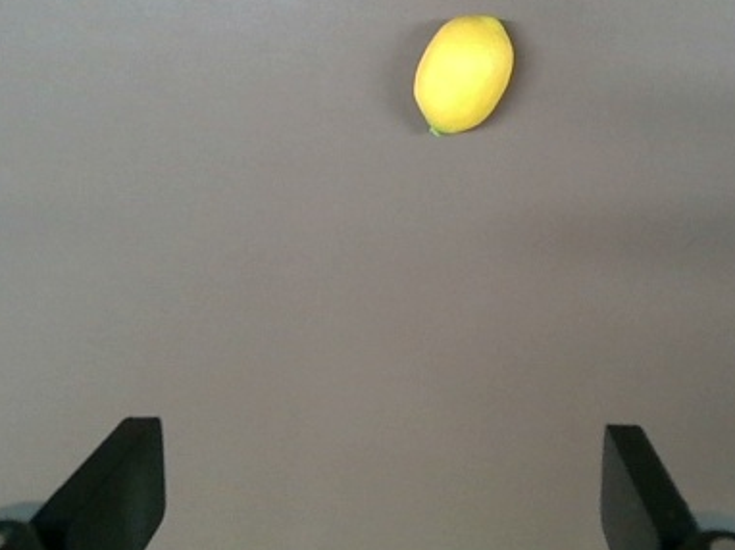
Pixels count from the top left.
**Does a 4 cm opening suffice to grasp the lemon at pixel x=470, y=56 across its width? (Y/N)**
N

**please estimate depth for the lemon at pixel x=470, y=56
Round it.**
50 cm

